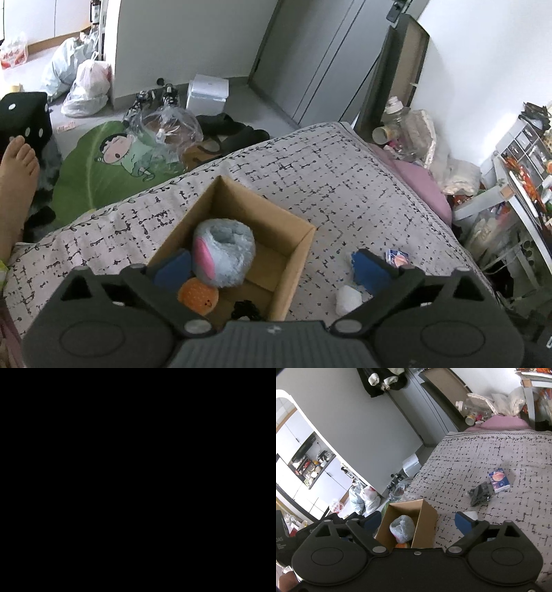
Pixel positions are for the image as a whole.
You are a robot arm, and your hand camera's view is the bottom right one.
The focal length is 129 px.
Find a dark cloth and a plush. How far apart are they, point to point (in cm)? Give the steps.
Dark cloth: at (480, 494), depth ≈ 32.7 cm
Plush: at (403, 527), depth ≈ 35.1 cm
Difference across the image ≈ 23.6 cm
Depth difference = 35.1 − 32.7 = 2.4 cm
Distance = √(difference across the image² + depth difference²) = √(23.6² + 2.4²) = 23.7 cm
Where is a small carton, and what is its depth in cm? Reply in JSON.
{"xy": [499, 480], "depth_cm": 31.6}
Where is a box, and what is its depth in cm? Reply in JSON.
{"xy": [426, 519], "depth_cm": 33.6}
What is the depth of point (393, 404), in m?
1.330
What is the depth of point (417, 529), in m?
0.297
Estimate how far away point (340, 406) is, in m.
0.948
